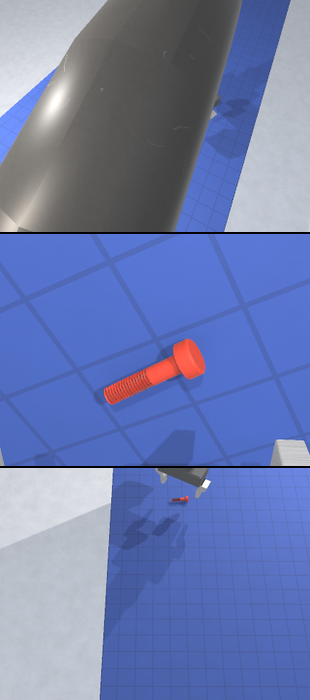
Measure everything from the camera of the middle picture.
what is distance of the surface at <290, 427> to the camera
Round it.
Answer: About 20 centimeters from the camera.
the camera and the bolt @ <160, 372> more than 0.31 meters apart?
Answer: no
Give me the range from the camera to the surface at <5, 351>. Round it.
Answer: The depth is 19 centimeters.
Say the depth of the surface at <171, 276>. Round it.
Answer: I'd say 16 centimeters.
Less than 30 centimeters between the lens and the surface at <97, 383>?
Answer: yes
